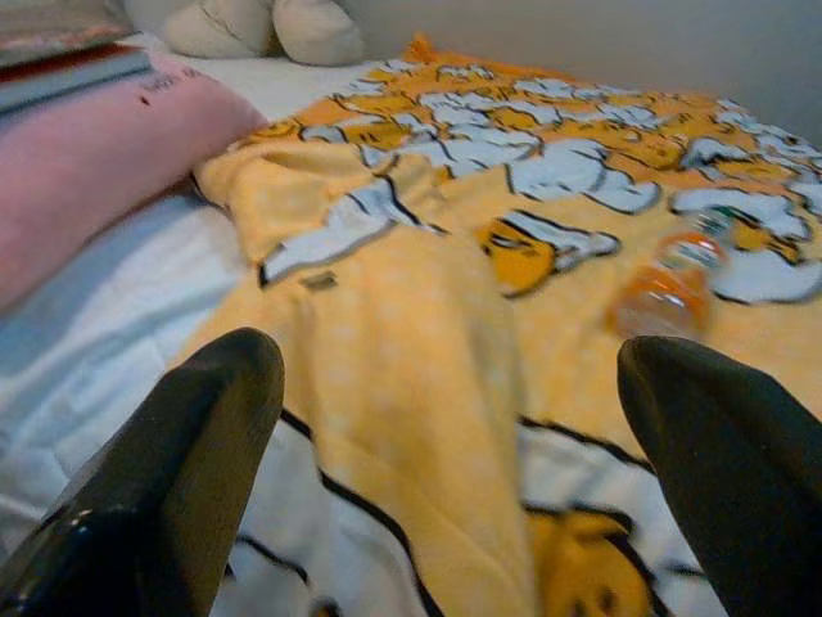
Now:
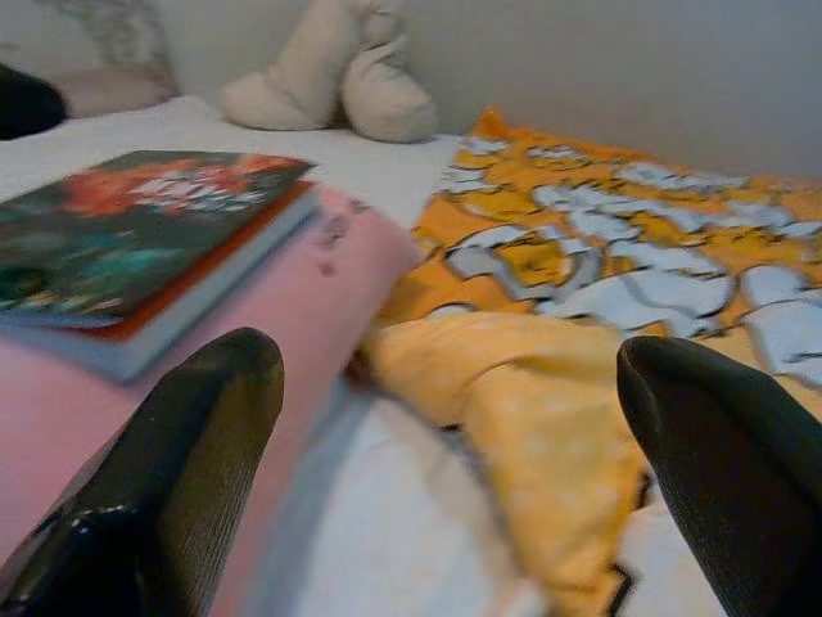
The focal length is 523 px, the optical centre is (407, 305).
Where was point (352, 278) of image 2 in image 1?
[169, 111]
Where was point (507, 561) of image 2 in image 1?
[238, 267]
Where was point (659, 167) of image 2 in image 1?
[563, 82]
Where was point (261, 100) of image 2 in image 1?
[199, 30]
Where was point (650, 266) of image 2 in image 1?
[475, 139]
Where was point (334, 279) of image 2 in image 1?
[149, 108]
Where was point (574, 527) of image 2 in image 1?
[270, 237]
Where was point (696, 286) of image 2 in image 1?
[503, 149]
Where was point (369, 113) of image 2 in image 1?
[294, 38]
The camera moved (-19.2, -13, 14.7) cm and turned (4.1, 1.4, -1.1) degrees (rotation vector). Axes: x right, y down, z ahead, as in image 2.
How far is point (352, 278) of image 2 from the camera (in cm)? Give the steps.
Same point in image 1: (169, 111)
Lens distortion: small
Corrected for the turn = (169, 111) rotated by (-4.1, -1.4, 1.1) degrees = (163, 146)
Shift in x = 163 - 352 = -189 px
Pixels from centre = 163 - 407 = -244 px
Depth = (focal length · move right - pixels from centre · move ahead) / shift = (523 · (-19.2) - (-244) · 14.7) / (-189) = (-10041.6 - (-3586.8)) / (-189) = -6454.8 / (-189) = 34.2 cm
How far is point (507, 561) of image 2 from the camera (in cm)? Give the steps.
Same point in image 1: (238, 267)
Lens distortion: small
Corrected for the turn = (238, 267) rotated by (-4.1, -1.4, 1.1) degrees = (225, 301)
Shift in x = 225 - 507 = -282 px
Pixels from centre = 225 - 407 = -182 px
Depth = (focal length · move right - pixels from centre · move ahead) / shift = (523 · (-19.2) - (-182) · 14.7) / (-282) = (-10041.6 - (-2675.4)) / (-282) = -7366.2 / (-282) = 26.1 cm
